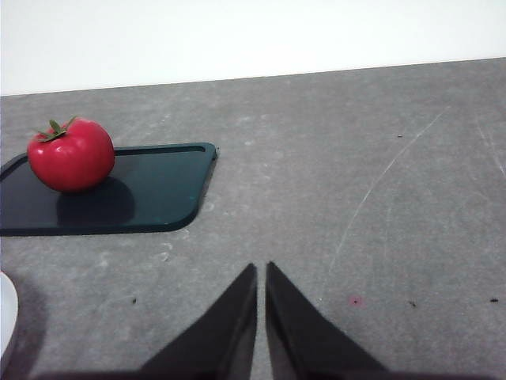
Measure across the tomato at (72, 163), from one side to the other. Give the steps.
Real span ≈ 7.1 cm
Edge pixels: (67, 123), (76, 191)
Span in pixels = √((76 − 67)² + (191 − 123)²) = 69 px
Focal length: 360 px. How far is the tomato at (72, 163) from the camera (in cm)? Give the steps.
Distance = focal length × real span ÷ span in pixels = 360 × 7.1 ÷ 69 = 37.0 cm
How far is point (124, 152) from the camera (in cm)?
45.8
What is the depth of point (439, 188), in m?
0.346
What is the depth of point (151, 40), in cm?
65.8
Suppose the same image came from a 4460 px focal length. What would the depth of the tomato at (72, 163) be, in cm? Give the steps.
Distance = focal length × real span ÷ span in pixels = 4460 × 7.1 ÷ 69 = 458.9 cm
